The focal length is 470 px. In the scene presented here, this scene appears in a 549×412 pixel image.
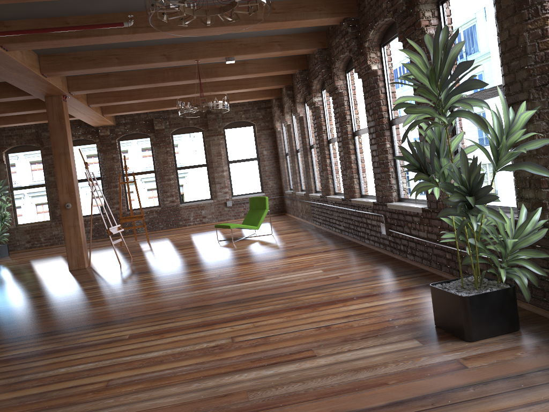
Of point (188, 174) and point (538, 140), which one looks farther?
point (188, 174)

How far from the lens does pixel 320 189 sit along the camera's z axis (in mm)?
10100

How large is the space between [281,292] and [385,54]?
322 cm

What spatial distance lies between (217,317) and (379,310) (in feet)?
4.87

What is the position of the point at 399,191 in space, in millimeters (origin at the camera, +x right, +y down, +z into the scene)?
(1589, 99, 6056)

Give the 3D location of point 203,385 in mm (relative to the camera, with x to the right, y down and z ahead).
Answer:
(-447, 1269, 2986)

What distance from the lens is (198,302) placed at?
5060mm

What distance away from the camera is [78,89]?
8378 millimetres

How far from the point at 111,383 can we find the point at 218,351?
77cm

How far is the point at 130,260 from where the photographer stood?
28.3 ft

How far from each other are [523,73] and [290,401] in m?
2.67

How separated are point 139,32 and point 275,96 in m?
6.42

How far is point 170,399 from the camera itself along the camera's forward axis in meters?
2.85

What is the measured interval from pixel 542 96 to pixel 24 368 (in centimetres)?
433

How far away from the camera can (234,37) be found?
23.9 feet

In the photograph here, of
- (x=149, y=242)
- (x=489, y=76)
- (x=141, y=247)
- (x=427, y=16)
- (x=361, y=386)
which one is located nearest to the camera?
(x=361, y=386)

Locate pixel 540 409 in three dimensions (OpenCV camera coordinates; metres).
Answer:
(1.26, 1.07, 2.26)

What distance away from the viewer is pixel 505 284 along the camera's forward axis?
330 cm

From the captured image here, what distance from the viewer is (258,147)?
1383cm

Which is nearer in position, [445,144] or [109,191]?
[445,144]

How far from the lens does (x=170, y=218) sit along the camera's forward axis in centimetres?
1338

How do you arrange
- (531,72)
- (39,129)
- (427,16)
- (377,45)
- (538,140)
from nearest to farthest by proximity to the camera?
(538,140) → (531,72) → (427,16) → (377,45) → (39,129)

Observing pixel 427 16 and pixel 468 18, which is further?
pixel 427 16
